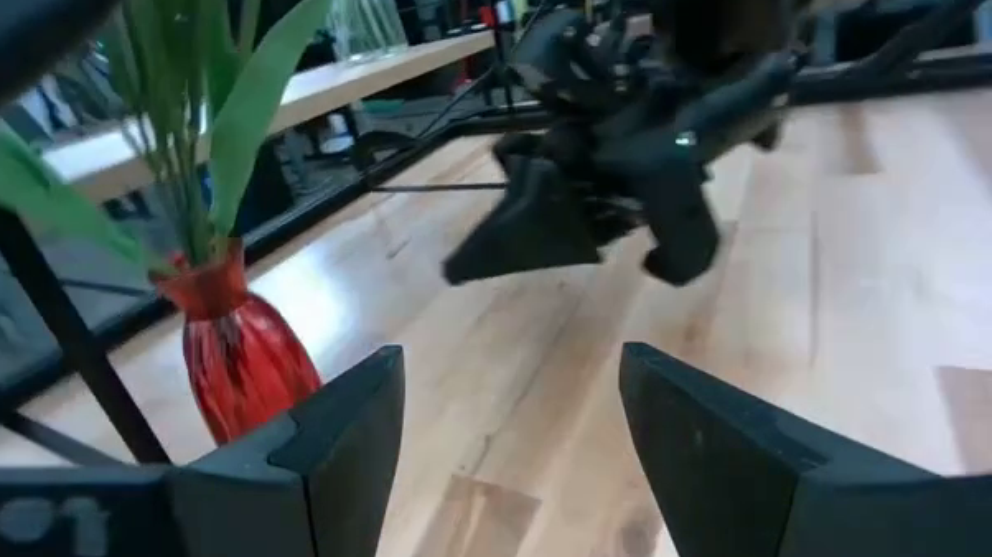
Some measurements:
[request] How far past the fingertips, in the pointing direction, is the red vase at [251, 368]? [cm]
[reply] 9 centimetres along the approach axis.
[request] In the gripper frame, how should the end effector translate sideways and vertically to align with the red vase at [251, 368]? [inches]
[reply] Go 4 inches left and 2 inches down.
